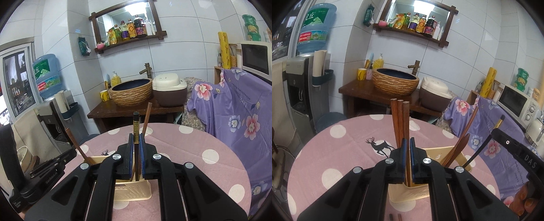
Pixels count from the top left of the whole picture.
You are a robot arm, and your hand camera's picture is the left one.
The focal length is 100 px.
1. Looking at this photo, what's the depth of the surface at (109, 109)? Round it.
0.86 m.
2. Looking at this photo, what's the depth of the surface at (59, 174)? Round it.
0.09 m.
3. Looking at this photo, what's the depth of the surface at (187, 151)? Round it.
0.34 m.
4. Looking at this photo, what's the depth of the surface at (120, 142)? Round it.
0.46 m.
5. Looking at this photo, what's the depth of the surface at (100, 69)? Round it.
1.11 m.
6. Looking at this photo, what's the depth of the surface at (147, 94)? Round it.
0.78 m.
